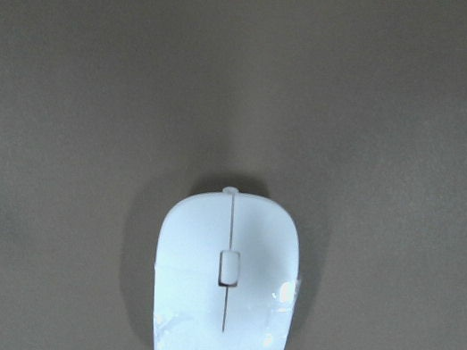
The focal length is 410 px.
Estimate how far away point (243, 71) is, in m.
0.13
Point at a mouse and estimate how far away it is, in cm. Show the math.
Pixel: (225, 291)
Edges: (154, 286), (297, 286)
Size in pixels = 297 - 154 = 143 px
Actual size ≈ 5.0 cm
Distance from the camera = focal length × actual size / size in pixels = 410 × 5.0 / 143 = 14.3 cm
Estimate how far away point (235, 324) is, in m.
0.15
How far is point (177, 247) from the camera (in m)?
0.14
